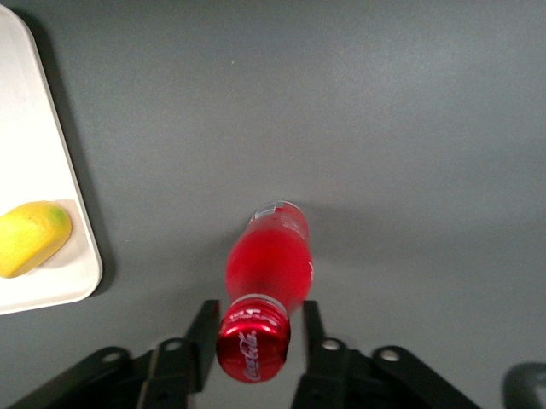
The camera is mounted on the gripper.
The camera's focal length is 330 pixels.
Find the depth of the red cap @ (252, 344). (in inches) 4.6in
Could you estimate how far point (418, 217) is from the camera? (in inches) 11.3in
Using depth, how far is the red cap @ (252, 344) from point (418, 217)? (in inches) 8.6in
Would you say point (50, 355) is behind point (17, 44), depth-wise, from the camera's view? yes
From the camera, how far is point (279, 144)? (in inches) 11.0in
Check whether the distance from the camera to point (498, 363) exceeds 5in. yes
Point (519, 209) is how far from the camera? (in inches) 11.1in
